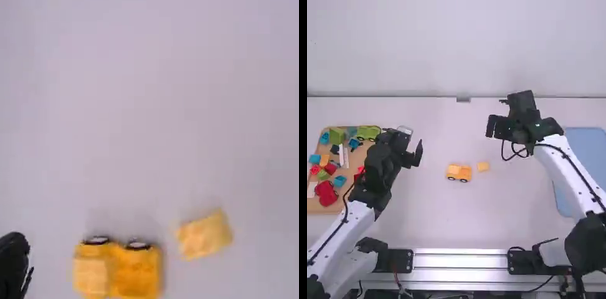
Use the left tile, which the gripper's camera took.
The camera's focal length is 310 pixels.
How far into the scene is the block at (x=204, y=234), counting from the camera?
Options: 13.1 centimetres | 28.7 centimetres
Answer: 28.7 centimetres
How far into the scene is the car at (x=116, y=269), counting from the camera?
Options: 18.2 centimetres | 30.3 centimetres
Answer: 30.3 centimetres
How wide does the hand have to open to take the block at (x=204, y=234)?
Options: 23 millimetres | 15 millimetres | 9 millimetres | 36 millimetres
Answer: 36 millimetres
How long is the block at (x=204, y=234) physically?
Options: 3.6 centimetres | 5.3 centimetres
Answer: 5.3 centimetres
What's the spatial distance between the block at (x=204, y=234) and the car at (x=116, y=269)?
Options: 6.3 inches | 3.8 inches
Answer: 3.8 inches
